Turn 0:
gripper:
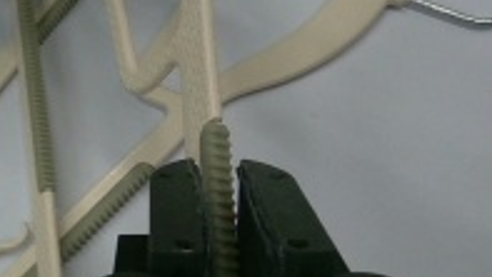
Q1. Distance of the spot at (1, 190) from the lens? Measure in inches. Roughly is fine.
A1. 7 inches

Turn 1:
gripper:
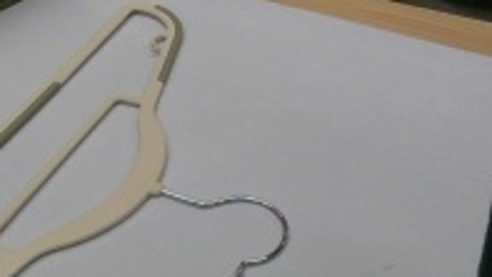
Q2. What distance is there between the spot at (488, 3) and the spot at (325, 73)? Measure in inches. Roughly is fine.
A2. 65 inches

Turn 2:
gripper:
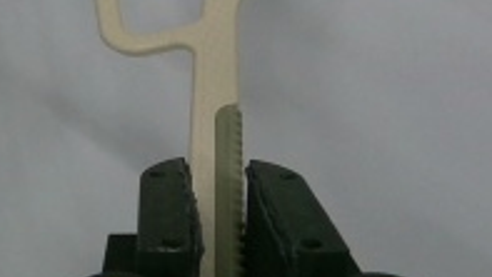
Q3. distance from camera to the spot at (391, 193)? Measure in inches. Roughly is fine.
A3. 7 inches

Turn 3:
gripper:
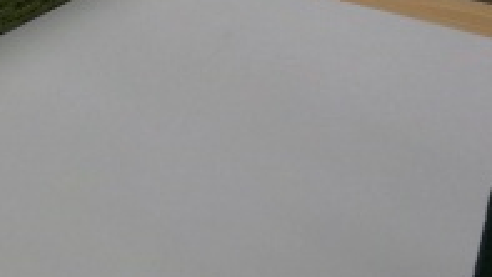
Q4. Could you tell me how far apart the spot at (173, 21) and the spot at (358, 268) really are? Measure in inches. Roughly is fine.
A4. 11 inches

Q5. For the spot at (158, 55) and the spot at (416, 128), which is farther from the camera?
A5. the spot at (158, 55)

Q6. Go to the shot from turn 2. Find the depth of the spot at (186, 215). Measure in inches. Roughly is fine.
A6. 3 inches

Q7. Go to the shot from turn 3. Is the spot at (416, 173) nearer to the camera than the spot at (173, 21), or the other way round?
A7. the spot at (416, 173)

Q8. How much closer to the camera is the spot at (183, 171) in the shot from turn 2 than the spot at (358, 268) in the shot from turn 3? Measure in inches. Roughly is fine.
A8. 7 inches

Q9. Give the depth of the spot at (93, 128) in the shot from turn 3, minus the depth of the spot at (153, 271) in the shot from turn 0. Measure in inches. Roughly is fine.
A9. 11 inches

